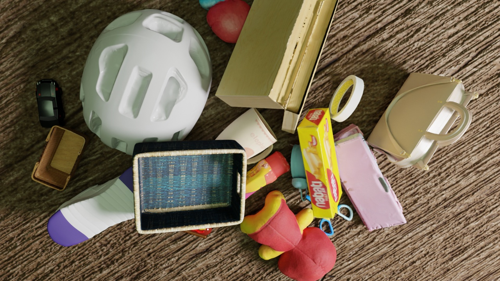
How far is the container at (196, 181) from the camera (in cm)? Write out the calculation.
Edge pixels: (133, 186), (245, 186)
Actual size ≈ 19.7 cm
Size in pixels = 245 - 133 = 112 px
Focal length ≈ 360 px
Depth = focal length · actual size / size in pixels = 360 · 19.7 / 112 = 63.3 cm
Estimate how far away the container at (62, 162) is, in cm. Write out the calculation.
Edge pixels: (70, 130), (47, 186)
Actual size ≈ 11.5 cm
Size in pixels = √((70 - 47)² + (186 - 130)²) = 61 px
Depth = focal length · actual size / size in pixels = 360 · 11.5 / 61 = 67.9 cm
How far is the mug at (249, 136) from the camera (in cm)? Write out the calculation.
Edge pixels: (218, 139), (254, 108)
Actual size ≈ 9.6 cm
Size in pixels = √((254 - 218)² + (139 - 108)²) = 48 px
Depth = focal length · actual size / size in pixels = 360 · 9.6 / 48 = 72.0 cm
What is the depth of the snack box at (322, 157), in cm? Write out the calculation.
Edge pixels: (311, 109), (329, 219)
Actual size ≈ 21.7 cm
Size in pixels = √((329 - 311)² + (219 - 109)²) = 111 px
Depth = focal length · actual size / size in pixels = 360 · 21.7 / 111 = 70.4 cm
